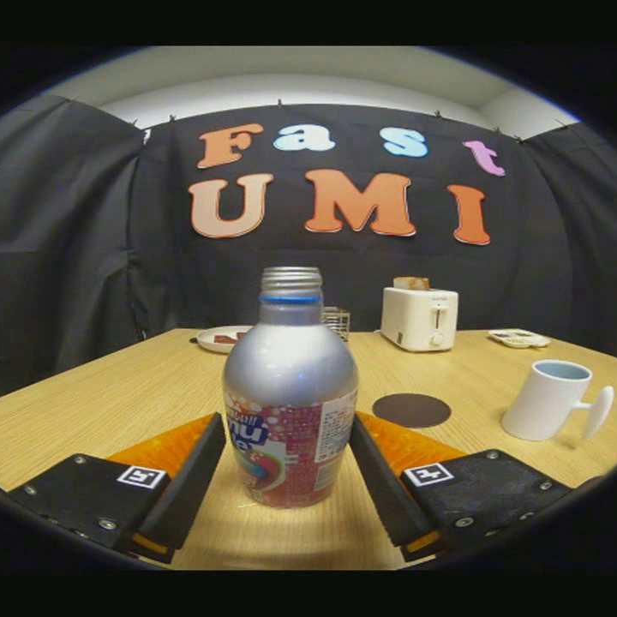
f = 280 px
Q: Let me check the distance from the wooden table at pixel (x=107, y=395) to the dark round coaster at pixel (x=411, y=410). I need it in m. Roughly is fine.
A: approximately 0.41 meters
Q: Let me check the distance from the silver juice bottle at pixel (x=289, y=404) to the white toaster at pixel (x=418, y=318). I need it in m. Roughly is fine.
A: approximately 0.47 meters
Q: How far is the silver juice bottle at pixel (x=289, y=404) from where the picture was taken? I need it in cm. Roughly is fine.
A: approximately 12 centimeters
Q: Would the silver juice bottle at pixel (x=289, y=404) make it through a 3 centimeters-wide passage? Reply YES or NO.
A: NO
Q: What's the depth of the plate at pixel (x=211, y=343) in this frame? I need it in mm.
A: approximately 561 millimeters
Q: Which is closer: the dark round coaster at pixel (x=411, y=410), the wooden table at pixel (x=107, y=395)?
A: the dark round coaster
